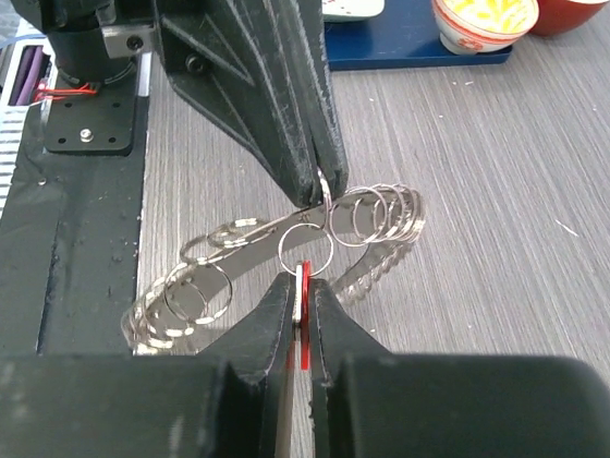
In this image, is the point at (497, 89) over 93 cm away from the camera? (yes/no) No.
Let me check the distance from the point at (112, 153) to the point at (121, 141). About 1.3 cm.
If you measured straight from the point at (272, 289) to the point at (580, 236) with a ruler, what would you get? About 35.9 cm.
How far back is the point at (580, 236) relative to the point at (272, 289), as seen by the camera? About 24.9 cm.
Tell me how far into the scene the point at (331, 146) sits, measured from the camera. About 12.5 cm.
Which sits in front relative to the camera, the point at (572, 104) or the point at (112, 153)? The point at (112, 153).
Guess how far the point at (121, 141) is from the lens. About 36.4 cm.
How far off is the point at (331, 146) from the point at (497, 89)? About 41.2 cm.
